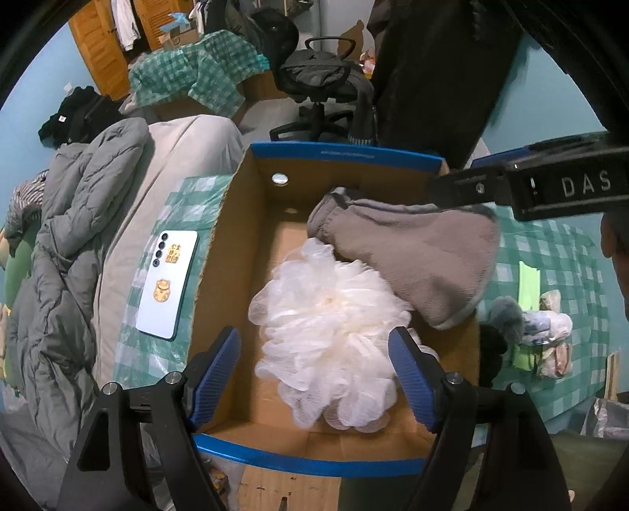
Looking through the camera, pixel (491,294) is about 10.4 inches away.
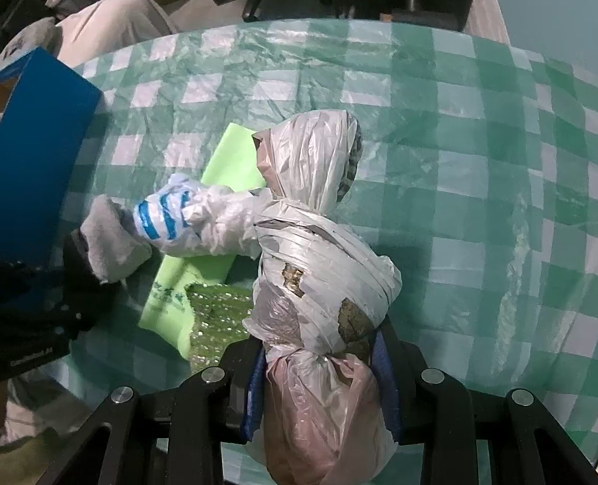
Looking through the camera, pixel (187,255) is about 7.0 inches away.
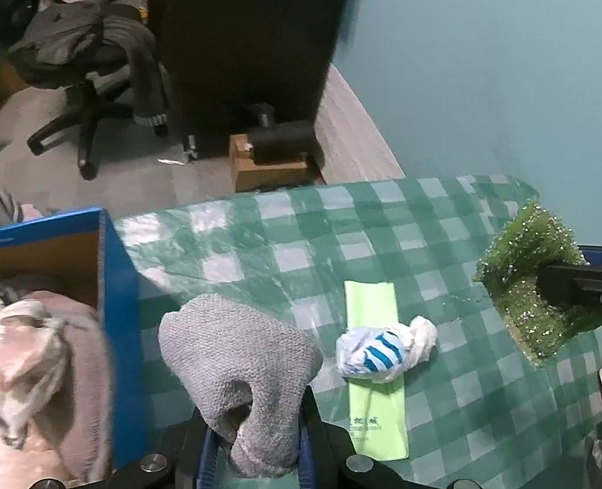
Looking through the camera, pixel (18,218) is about 38.1 inches away.
